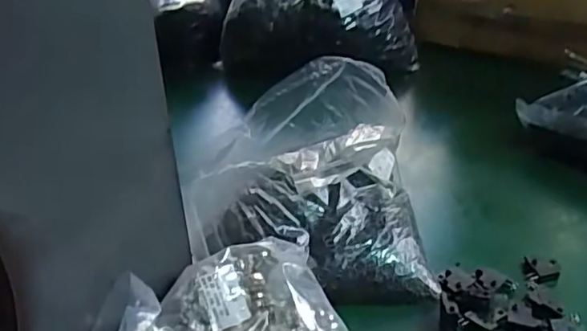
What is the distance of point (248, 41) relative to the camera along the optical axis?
849 millimetres

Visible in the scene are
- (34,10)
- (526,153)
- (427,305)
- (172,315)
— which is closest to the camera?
(34,10)

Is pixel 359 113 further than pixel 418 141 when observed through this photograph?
No

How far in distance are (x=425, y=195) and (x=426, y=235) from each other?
0.066m

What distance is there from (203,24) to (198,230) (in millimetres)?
505

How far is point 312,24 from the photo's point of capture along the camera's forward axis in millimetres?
809

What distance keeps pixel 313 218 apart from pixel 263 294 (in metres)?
0.085

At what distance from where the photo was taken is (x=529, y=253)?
20.37 inches

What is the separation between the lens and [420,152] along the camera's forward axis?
2.326 feet

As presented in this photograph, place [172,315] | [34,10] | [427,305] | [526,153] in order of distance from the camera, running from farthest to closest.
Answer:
1. [526,153]
2. [427,305]
3. [172,315]
4. [34,10]

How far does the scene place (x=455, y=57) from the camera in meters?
0.899

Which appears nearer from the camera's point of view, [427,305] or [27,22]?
[27,22]

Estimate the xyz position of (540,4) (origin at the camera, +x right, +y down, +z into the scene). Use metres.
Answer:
(0.356, -0.232, 0.828)

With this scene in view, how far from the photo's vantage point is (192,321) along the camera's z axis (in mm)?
406

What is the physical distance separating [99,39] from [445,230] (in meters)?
0.360

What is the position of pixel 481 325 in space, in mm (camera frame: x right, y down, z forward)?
(145, 123, 442)

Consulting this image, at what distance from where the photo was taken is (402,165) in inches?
26.13

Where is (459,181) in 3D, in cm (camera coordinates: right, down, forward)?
(18.0, 1.8, 62.2)

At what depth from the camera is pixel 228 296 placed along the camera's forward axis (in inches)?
16.18

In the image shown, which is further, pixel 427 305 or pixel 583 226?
pixel 583 226

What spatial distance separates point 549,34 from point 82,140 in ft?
2.206

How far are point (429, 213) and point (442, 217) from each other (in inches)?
0.57

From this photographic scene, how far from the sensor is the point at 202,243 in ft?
1.564
